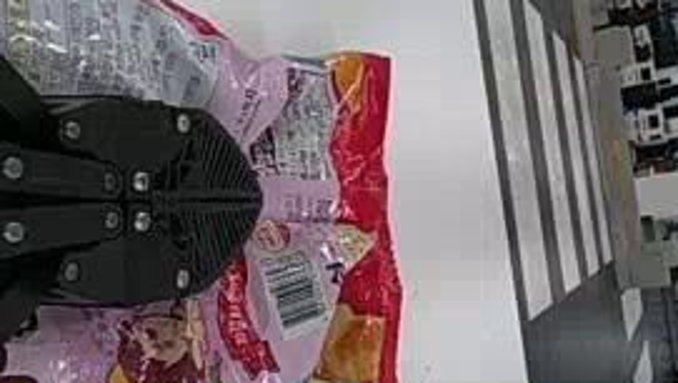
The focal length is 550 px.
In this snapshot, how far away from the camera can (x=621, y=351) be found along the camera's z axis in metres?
5.394

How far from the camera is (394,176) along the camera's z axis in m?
0.378

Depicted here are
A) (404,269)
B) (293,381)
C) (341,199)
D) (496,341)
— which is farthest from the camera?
(496,341)

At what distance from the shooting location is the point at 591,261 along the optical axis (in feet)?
15.290

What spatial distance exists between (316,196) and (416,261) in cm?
11.7

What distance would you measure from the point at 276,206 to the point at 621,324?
20.972ft

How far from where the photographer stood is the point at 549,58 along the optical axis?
4.345 meters

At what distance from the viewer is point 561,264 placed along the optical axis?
3690mm

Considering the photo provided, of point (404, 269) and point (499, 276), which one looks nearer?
point (404, 269)

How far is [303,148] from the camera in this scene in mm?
295

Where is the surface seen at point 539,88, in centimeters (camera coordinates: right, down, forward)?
(149.9, -77.1, 391.2)

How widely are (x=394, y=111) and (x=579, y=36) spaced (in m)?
6.262

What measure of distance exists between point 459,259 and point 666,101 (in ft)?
31.386

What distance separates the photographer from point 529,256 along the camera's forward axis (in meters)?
3.071

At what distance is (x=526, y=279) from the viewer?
2.976 metres

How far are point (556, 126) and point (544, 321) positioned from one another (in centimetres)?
178.6

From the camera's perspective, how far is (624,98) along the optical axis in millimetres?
8155

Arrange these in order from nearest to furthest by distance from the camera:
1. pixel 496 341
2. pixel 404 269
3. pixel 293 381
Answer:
pixel 293 381
pixel 404 269
pixel 496 341

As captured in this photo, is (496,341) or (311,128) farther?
(496,341)

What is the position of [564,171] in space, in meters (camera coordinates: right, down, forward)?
(1.838, -0.164, 4.232)

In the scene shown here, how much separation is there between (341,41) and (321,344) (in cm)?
18.8

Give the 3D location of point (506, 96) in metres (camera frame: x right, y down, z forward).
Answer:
(1.011, -0.574, 3.175)

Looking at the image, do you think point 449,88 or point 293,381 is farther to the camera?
point 449,88
